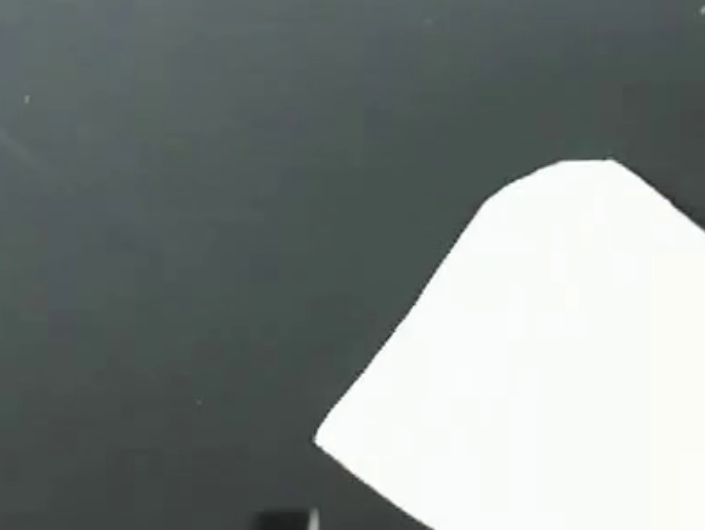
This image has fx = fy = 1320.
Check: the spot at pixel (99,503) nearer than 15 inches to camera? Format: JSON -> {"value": false}
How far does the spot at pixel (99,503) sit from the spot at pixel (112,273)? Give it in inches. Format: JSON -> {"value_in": 4.3}
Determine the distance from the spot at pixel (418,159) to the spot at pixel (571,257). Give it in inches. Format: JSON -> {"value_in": 2.5}
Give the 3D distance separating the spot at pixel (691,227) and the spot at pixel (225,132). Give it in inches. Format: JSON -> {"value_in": 6.5}
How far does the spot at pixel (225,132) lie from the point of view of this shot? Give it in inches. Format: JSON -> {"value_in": 18.8}
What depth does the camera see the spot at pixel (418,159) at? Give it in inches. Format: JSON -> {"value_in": 18.2}
